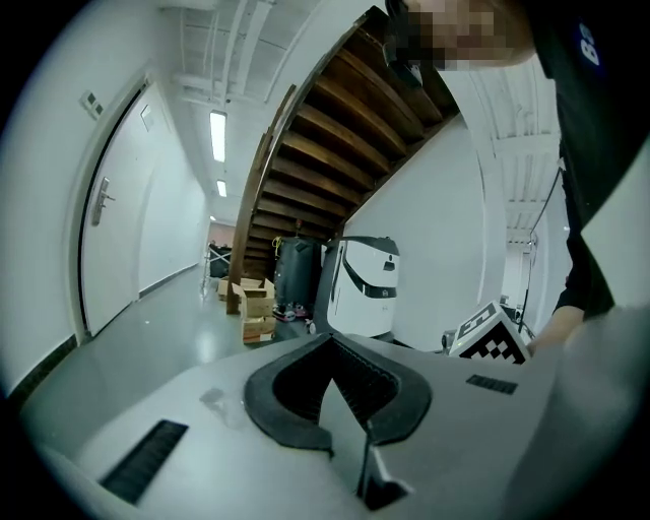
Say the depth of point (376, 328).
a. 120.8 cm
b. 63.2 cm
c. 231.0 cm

a

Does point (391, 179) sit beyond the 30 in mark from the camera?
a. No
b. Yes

b

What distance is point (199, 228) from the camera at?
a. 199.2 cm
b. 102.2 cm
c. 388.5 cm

c

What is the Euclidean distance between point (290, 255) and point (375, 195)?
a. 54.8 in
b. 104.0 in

a

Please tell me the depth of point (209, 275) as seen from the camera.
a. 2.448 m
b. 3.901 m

a

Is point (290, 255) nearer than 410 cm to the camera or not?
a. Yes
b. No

a

